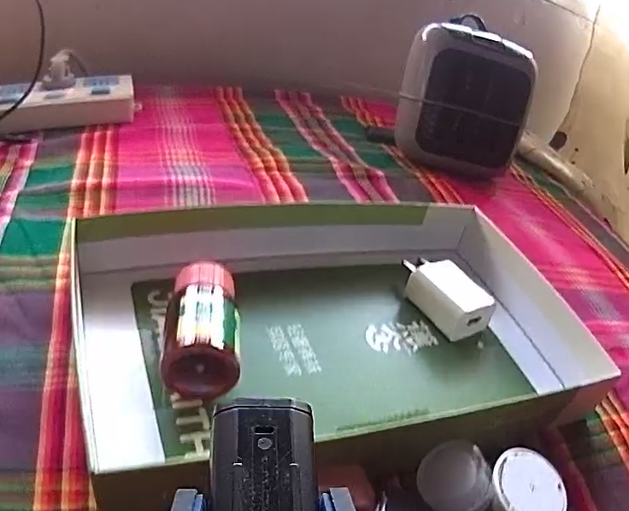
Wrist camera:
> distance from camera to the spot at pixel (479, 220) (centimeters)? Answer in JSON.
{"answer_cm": 32.9}
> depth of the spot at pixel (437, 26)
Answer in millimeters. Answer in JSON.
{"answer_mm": 424}
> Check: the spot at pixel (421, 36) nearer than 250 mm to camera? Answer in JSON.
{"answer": false}
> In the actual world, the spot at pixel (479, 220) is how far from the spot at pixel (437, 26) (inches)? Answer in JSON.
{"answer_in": 7.9}
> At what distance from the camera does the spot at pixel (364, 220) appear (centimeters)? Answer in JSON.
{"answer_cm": 30.7}
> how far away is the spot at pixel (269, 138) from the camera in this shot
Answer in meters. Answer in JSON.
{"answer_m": 0.460}
